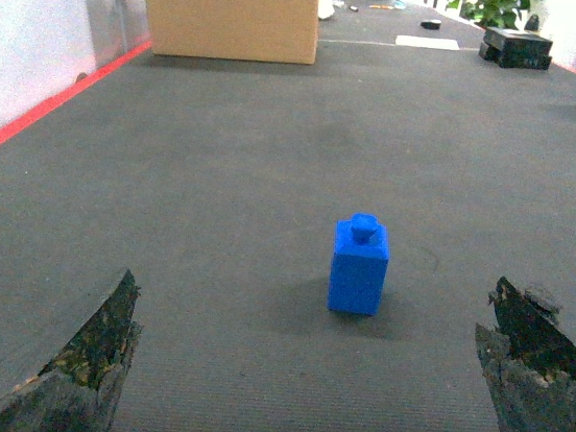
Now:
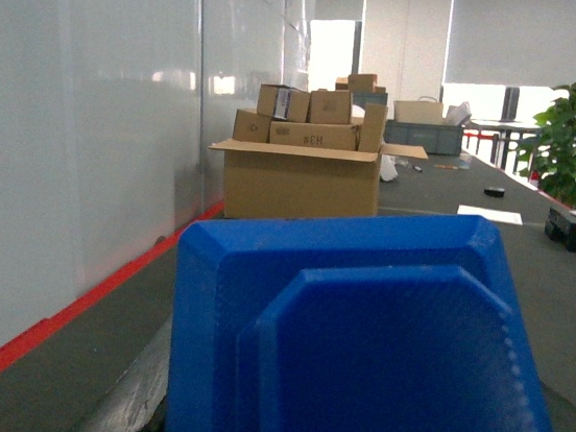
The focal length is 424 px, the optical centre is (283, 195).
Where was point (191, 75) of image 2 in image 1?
out of view
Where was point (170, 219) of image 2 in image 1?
[90, 55]
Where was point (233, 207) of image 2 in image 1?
[160, 40]
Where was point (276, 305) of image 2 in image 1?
on the gripper
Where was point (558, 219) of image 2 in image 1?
[493, 38]
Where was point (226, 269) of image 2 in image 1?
moved
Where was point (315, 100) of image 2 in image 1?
out of view
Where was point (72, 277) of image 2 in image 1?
out of view
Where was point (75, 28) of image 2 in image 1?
out of view
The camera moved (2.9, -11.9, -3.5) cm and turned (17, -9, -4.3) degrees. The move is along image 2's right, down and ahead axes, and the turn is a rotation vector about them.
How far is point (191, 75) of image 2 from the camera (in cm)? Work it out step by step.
Same point in image 1: out of view, so can't triangulate
Depth ≈ 126.0 cm
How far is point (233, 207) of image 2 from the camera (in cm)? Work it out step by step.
Same point in image 1: (160, 40)
Lens distortion: small
Corrected for the turn = (160, 40) rotated by (-17, 9, 4.3) degrees = (241, 169)
Disparity in y = 169 - 207 = -38 px
Pixels from centre = 169 - 195 = -26 px
Depth = (focal length · move down - pixels from centre · move ahead) / disparity = (424 · (-11.9) - (-26) · (-3.5)) / (-38) = (-5045.6 - 91) / (-38) = -5136.6 / (-38) = 135.2 cm
